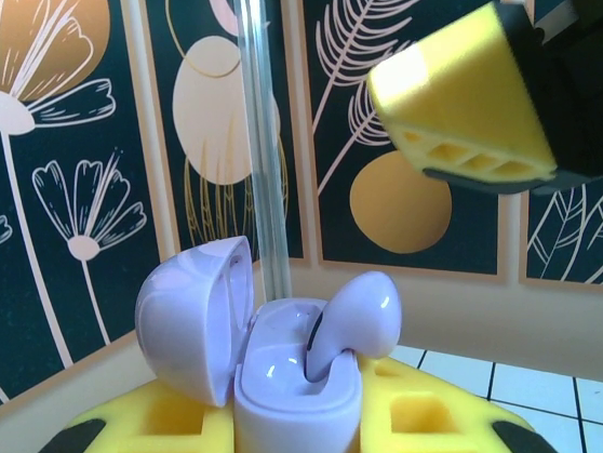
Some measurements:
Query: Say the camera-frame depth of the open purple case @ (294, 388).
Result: Around 67 mm
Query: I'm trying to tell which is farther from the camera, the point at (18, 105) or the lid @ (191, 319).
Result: The point at (18, 105)
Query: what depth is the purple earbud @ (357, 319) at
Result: Around 72 mm
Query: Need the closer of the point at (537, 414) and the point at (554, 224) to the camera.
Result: The point at (537, 414)
